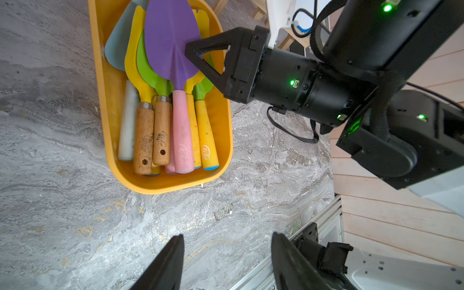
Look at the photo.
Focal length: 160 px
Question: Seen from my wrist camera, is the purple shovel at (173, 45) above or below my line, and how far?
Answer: 103 mm up

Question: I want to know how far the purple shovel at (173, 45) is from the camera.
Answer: 203 mm

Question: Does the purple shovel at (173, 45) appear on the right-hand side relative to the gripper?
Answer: nope

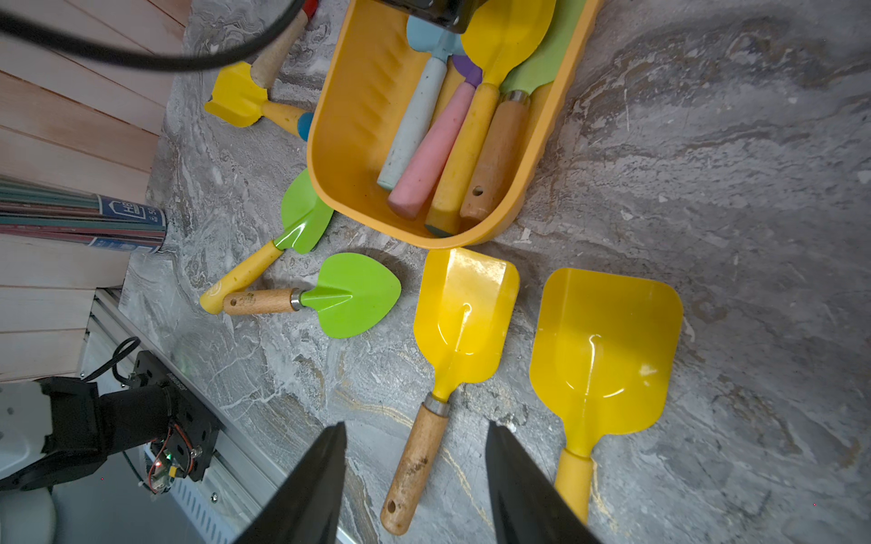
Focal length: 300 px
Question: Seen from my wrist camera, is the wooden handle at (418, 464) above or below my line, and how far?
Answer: 119 mm down

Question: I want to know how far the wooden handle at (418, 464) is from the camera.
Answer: 210 mm

